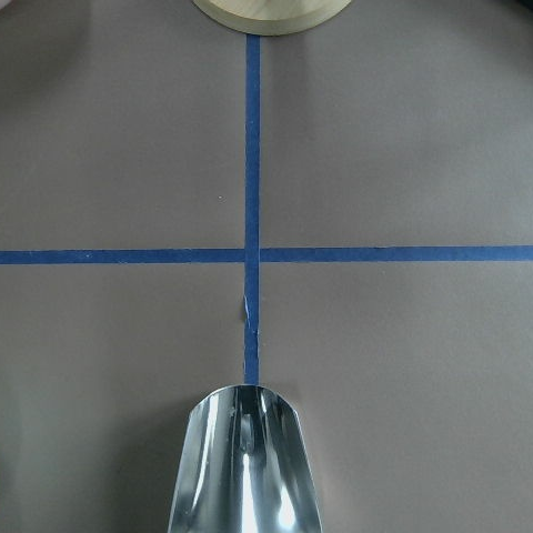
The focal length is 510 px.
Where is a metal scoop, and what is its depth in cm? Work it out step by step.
Pixel: (244, 480)
Edges: (181, 459), (305, 459)
Apparent span = 305 − 181 = 124 px
Physical span ≈ 8.0 cm
Distance from the camera = focal length × physical span ÷ apparent span = 510 × 8.0 ÷ 124 = 32.9 cm
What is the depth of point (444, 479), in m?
0.344
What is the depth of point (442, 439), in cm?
34.6
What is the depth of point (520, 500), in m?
0.340
